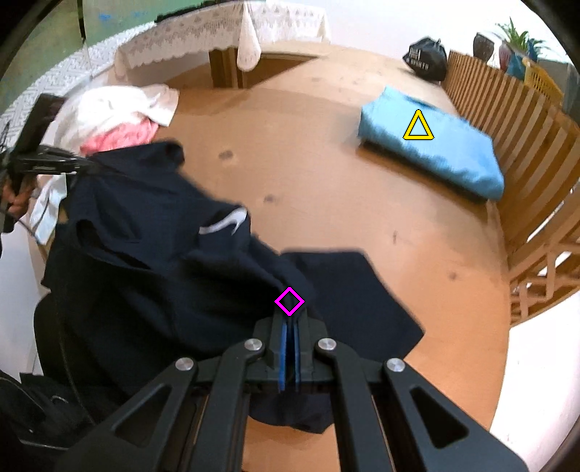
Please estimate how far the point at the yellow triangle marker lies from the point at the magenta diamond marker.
464mm
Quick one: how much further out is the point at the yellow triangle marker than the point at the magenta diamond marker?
255mm
